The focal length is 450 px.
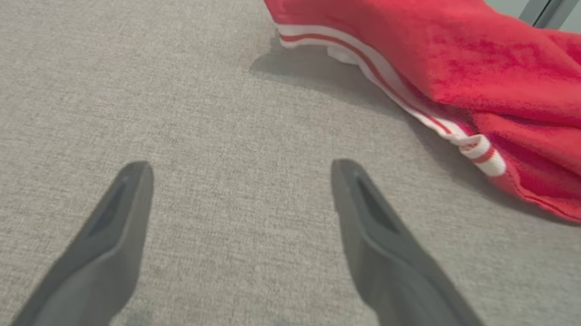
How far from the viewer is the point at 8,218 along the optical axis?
0.152 meters

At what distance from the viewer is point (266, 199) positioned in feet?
0.596

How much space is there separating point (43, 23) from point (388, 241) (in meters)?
0.245

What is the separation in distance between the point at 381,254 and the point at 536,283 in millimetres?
132

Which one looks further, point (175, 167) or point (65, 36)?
point (65, 36)

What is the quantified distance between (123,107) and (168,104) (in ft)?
0.070

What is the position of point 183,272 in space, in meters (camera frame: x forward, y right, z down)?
(0.153, -0.037, 0.038)

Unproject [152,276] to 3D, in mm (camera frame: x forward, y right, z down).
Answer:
(150, -46, 38)

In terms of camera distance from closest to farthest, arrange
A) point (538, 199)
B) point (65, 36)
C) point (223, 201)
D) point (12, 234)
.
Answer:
point (12, 234) → point (223, 201) → point (538, 199) → point (65, 36)

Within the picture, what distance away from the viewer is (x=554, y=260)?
19.2 cm

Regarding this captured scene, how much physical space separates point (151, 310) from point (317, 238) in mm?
66

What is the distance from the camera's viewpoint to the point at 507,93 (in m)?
0.214

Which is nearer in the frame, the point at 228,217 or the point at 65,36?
the point at 228,217

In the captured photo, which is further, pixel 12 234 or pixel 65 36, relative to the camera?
pixel 65 36

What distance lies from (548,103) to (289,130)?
0.114 meters

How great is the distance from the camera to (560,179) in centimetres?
20.4

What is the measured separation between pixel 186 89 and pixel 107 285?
160 mm

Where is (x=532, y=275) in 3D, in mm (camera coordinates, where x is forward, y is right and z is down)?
(185, 94, 44)

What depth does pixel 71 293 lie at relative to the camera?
0.222ft

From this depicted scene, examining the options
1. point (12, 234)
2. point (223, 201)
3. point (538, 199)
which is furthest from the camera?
point (538, 199)

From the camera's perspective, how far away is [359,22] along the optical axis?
210 mm

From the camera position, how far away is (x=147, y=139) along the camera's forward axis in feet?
0.626

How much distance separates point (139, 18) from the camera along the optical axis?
10.48 inches
